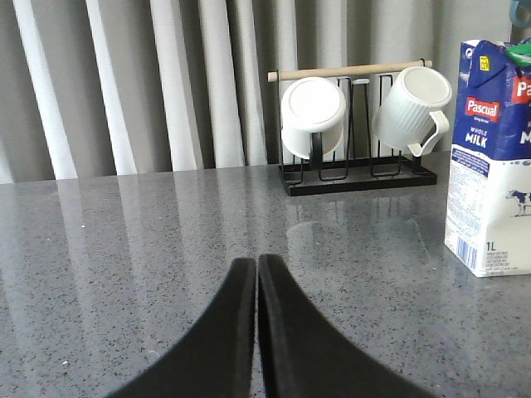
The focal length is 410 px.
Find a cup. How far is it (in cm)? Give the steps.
Location: (404, 119)
Opposite edges: (388, 94), (447, 130)
Span in the image = √((447 − 388)² + (130 − 94)²) = 69 px
Real span ≈ 9.2 cm
Distance from the camera = focal length × real span / span in the image = 410 × 9.2 / 69 = 54.7 cm
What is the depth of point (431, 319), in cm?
31.4
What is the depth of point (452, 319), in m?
0.312
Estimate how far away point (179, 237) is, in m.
0.488
